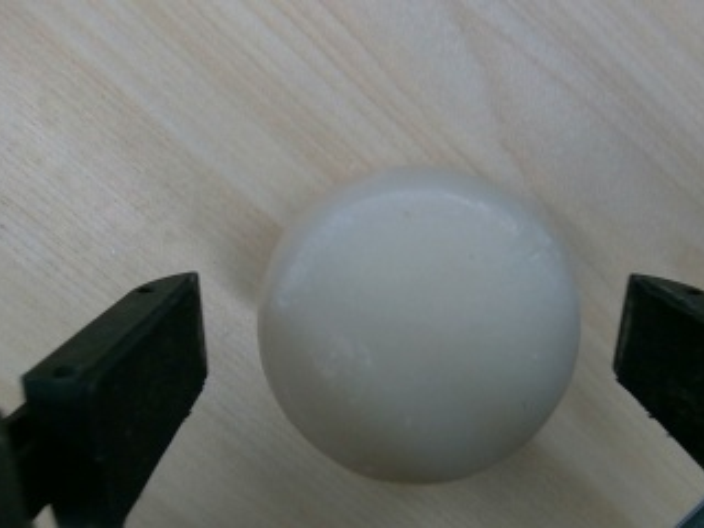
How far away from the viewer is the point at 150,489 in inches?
5.47

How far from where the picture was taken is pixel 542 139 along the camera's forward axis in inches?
4.75

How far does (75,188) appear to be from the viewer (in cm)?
12.4

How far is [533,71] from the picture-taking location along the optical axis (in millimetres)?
118

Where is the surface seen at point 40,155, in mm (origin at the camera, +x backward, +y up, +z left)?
(-123, 28, 79)

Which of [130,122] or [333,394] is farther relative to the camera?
[130,122]

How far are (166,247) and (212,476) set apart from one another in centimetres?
6.7

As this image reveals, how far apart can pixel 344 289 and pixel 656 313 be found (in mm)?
55

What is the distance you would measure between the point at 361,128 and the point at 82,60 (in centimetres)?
7.0

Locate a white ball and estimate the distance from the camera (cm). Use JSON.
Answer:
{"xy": [419, 326], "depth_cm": 9.2}

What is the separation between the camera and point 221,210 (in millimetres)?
125

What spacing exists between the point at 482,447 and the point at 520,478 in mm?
54

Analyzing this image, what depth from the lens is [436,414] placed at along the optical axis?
0.094 m

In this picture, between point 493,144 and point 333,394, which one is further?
point 493,144

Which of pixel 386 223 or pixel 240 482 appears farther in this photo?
pixel 240 482

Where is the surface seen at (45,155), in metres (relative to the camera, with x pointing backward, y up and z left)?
(-0.123, 0.028, 0.077)

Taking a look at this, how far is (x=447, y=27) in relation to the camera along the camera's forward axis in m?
0.116

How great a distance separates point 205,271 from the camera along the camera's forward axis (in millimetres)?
128
